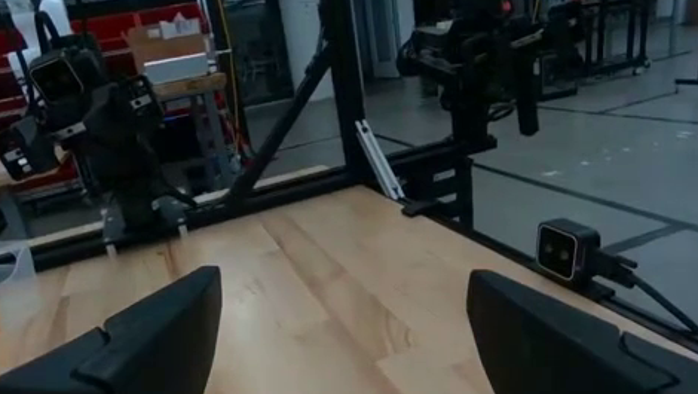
[request] depth from camera for pixel (x=66, y=275)
[inches] Reply in plain English.
[reply] The distance from the camera to pixel (x=66, y=275) comes out to 24.8 in.
[request] Quick one: pixel (x=263, y=287) nearer the lens than pixel (x=663, y=84)? (Y/N)
[reply] Y
[request] pixel (x=101, y=373) or pixel (x=290, y=277) nearer to camera
Reply in plain English.
[reply] When pixel (x=101, y=373) and pixel (x=290, y=277) are compared by distance to the camera, the closer is pixel (x=101, y=373).
[request] At what distance from the camera does pixel (x=76, y=100) appear, in inches? Reply in plain English.
[reply] Pixel (x=76, y=100) has a depth from the camera of 20.7 in.
[request] the depth at pixel (x=602, y=95), in inches? Reply in plain English.
[reply] From the viewpoint of this photo, pixel (x=602, y=95) is 193.0 in away.
[request] In three-dimensional space, how far apart are pixel (x=76, y=100) and pixel (x=263, y=287), in inches? Reply in plain English.
[reply] A string stretched from pixel (x=76, y=100) to pixel (x=263, y=287) would measure 11.9 in.
